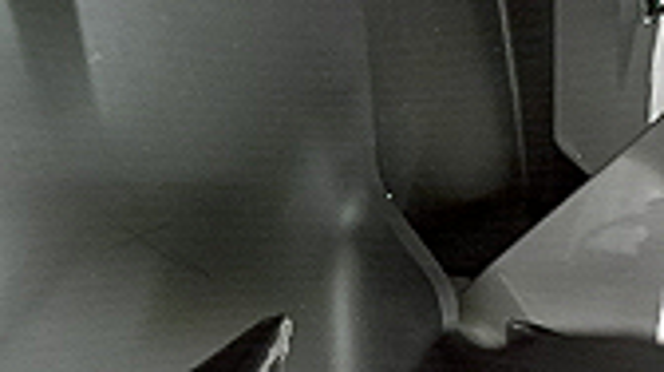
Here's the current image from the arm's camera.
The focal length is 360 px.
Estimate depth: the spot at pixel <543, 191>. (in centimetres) 30.6 cm
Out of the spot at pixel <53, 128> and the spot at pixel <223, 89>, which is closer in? the spot at pixel <53, 128>
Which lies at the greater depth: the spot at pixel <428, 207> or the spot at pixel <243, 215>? the spot at pixel <428, 207>
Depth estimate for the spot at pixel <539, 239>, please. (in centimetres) 15.1 cm
